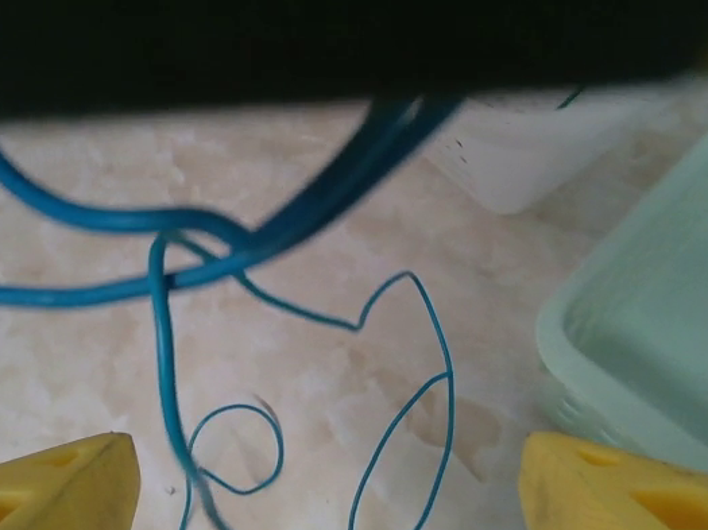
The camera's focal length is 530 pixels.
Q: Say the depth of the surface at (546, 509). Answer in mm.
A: Roughly 86 millimetres.
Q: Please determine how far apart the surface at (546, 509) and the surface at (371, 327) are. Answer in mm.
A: Approximately 174 millimetres.
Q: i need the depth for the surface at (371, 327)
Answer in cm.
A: Close to 25.8 centimetres.
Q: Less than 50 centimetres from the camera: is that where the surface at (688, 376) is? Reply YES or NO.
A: YES
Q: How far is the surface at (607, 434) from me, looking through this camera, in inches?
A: I'd say 7.3 inches.
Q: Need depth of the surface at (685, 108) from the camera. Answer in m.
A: Depth: 0.299 metres.
